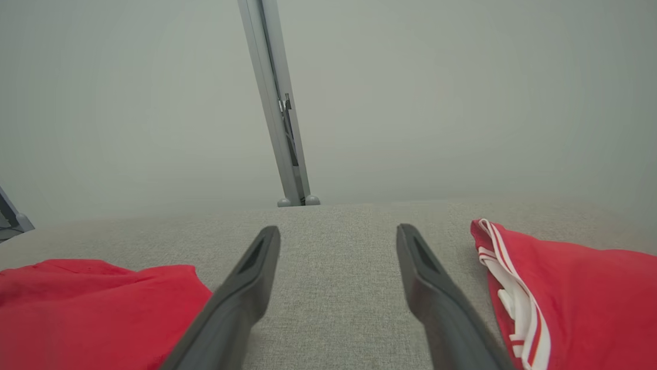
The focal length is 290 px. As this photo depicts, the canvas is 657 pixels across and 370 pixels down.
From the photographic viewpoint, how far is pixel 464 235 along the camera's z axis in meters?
0.345

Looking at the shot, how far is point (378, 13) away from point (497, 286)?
0.539 m

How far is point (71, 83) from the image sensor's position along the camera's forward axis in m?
0.737

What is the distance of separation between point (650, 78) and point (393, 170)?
53.2 cm

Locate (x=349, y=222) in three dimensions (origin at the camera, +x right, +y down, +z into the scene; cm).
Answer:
(2.9, 5.3, 40.7)

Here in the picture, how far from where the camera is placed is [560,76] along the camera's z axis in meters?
0.567

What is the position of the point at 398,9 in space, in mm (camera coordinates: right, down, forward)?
(133, -333, 572)

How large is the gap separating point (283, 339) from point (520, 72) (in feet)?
2.118

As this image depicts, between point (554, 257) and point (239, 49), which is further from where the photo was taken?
point (239, 49)

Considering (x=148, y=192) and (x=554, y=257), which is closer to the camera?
(x=554, y=257)

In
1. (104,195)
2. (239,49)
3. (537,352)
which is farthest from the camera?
(104,195)

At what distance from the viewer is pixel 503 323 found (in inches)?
8.65

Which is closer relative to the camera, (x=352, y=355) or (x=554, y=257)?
(x=352, y=355)

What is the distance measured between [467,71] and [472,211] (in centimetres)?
33.8

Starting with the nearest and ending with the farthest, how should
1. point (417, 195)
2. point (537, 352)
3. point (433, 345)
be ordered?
point (433, 345) → point (537, 352) → point (417, 195)

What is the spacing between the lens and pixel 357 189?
761mm

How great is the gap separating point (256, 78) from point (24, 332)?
57.9cm

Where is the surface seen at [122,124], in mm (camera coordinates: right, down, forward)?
(-533, -156, 768)

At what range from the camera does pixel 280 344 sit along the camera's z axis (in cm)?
23.2

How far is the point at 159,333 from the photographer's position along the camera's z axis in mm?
216

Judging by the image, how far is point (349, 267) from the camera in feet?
1.018

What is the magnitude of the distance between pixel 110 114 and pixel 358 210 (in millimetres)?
717

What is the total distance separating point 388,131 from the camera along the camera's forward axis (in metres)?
0.678
